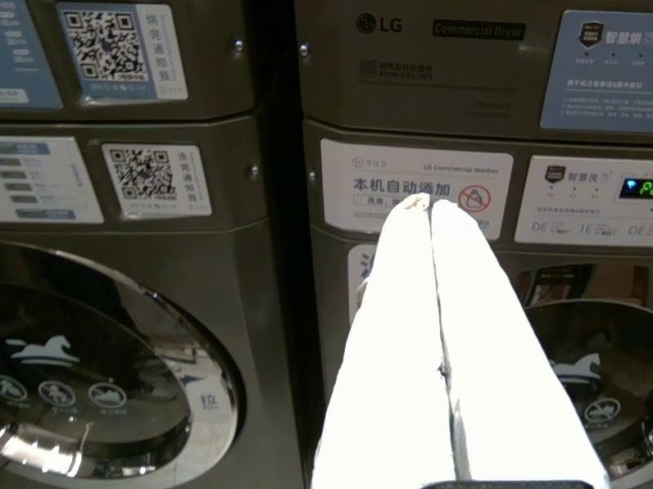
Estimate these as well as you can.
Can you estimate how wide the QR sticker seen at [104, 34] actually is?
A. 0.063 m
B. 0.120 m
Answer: A.
